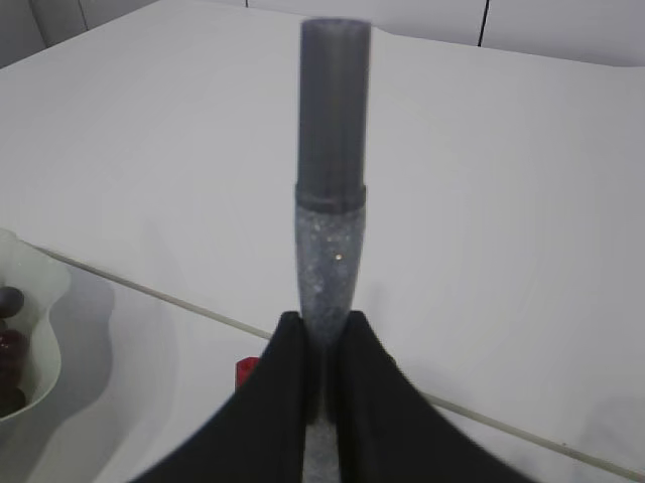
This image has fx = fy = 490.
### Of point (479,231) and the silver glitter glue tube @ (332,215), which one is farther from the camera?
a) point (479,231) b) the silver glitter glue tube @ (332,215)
a

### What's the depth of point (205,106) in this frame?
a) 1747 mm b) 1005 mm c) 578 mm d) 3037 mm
c

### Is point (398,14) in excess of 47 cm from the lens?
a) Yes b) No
a

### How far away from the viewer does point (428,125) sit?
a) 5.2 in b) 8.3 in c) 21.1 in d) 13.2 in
c

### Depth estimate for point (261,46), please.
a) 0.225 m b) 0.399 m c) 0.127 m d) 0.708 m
d

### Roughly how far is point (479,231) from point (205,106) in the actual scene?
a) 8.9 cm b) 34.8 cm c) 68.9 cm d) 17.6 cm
b

